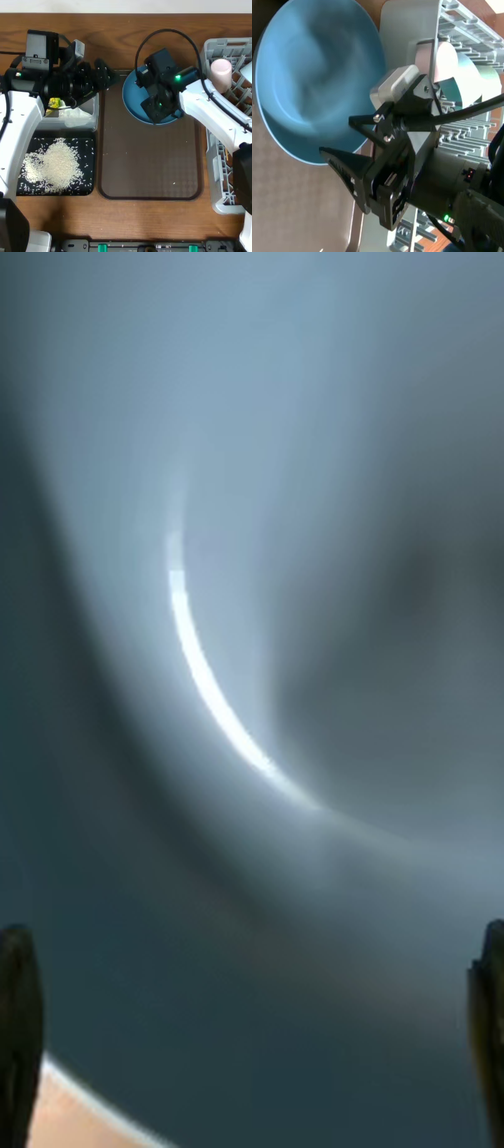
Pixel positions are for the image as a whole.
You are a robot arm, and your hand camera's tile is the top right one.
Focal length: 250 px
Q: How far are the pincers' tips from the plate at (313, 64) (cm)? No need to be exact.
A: Around 26 cm to the plate at (313, 64).
